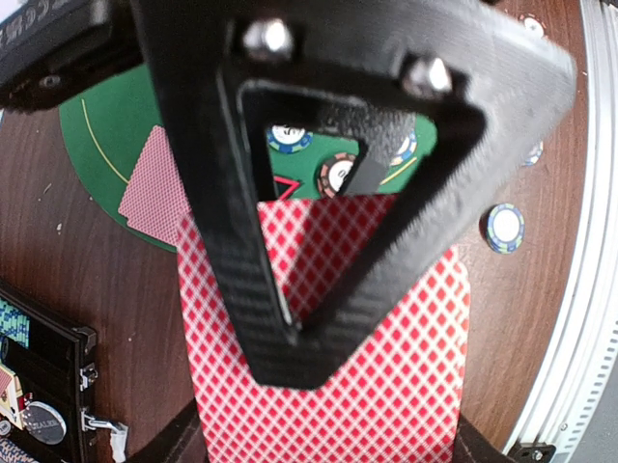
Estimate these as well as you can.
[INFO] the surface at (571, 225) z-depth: 10.3 inches
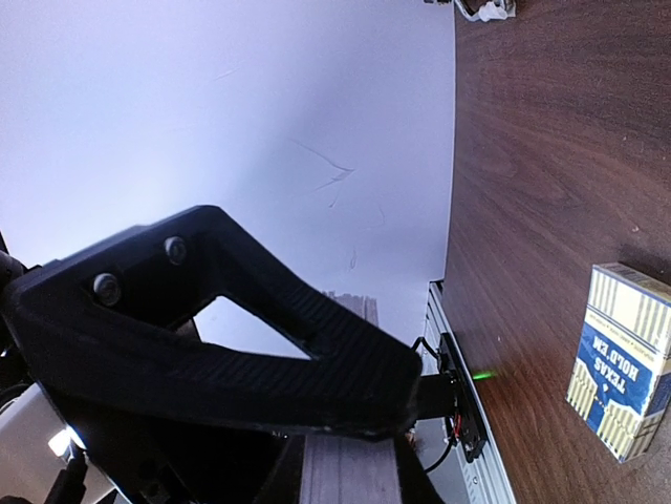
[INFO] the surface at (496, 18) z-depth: 9.9 inches
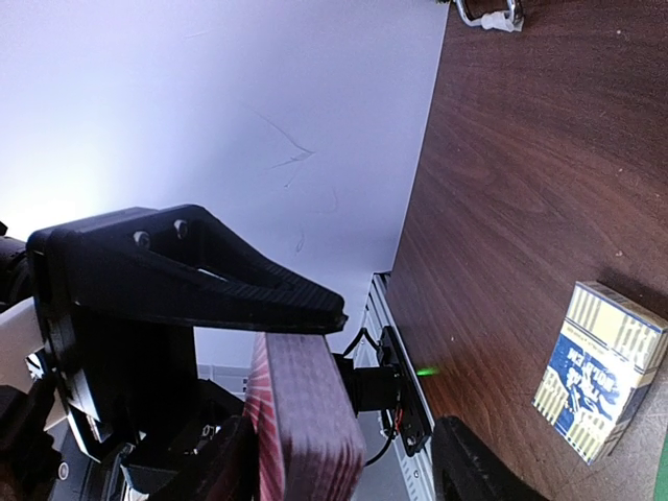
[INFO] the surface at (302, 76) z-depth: 17.4 inches
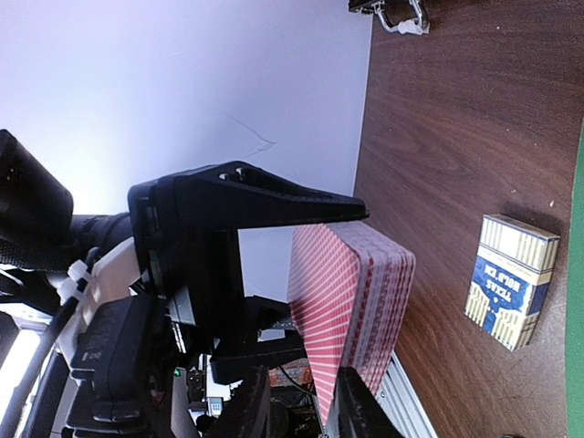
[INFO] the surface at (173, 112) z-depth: 19.2 inches
